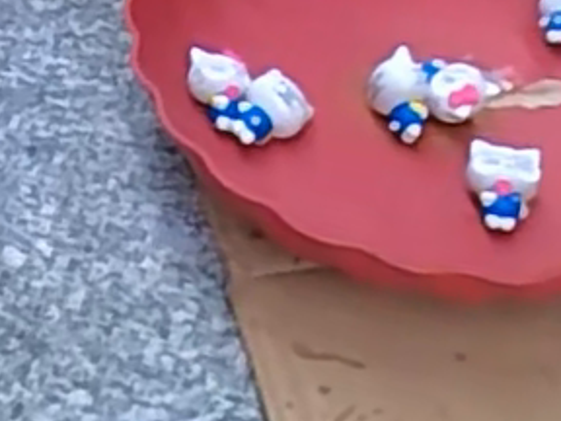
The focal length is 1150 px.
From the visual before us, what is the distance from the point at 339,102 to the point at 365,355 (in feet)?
0.392

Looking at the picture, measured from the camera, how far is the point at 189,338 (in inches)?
16.59

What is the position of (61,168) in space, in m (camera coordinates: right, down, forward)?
(-0.090, -0.017, 0.464)

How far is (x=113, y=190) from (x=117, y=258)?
0.110 ft

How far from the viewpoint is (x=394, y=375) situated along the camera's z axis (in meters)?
0.411

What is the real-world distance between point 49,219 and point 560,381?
0.195 meters

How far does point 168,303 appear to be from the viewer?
16.92 inches

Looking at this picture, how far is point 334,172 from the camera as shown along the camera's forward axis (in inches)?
18.51

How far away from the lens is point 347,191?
1.524 feet

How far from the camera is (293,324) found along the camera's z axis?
422 millimetres

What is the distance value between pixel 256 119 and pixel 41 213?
92mm

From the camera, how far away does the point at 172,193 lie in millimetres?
462

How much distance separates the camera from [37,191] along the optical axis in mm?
458

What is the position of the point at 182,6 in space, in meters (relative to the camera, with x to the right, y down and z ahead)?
(-0.042, -0.088, 0.489)

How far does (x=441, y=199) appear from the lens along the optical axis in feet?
1.497

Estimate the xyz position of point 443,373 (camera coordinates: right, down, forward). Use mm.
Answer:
(55, 55, 415)
